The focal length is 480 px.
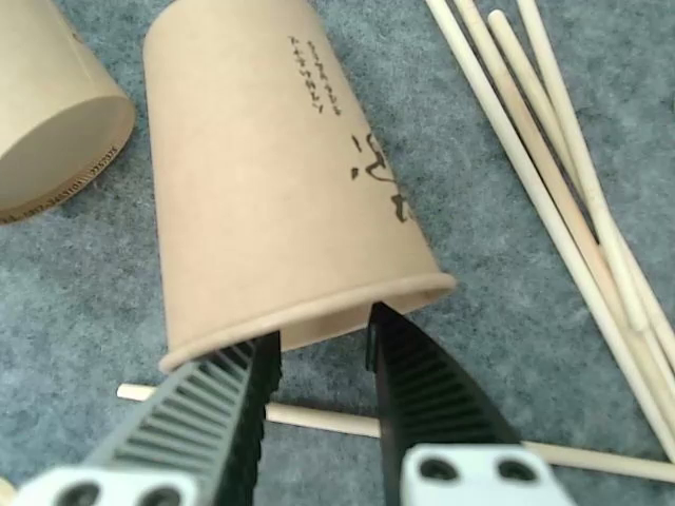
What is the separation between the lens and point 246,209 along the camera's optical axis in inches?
3.86

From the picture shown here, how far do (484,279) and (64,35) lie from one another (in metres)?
0.150

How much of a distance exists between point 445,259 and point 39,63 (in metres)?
0.134

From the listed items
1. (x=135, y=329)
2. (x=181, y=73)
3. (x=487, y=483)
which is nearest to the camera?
(x=487, y=483)

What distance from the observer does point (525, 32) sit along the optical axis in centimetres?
17.9

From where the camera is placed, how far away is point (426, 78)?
6.79 inches

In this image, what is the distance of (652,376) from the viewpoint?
165 millimetres

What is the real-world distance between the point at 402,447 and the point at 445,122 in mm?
124

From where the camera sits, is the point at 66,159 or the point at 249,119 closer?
the point at 249,119

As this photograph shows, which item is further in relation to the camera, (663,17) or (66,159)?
(663,17)

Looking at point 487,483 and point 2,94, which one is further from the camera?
point 2,94

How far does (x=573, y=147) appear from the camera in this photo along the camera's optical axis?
169 millimetres

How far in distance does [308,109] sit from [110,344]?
4.37 inches

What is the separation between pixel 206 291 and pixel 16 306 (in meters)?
0.108

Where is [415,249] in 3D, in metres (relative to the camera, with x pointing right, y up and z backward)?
(0.017, 0.001, -0.103)

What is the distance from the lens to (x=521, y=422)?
164mm

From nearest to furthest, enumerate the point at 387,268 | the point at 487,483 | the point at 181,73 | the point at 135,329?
1. the point at 487,483
2. the point at 387,268
3. the point at 181,73
4. the point at 135,329

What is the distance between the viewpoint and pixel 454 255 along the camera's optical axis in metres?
0.170

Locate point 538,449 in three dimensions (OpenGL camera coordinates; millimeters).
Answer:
(68, -65, -160)

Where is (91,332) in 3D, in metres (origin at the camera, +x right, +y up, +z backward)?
(-0.085, -0.027, -0.165)

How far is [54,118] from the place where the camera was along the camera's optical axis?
0.403 ft

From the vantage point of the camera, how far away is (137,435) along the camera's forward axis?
0.083 metres

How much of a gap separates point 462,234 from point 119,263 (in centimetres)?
12.2
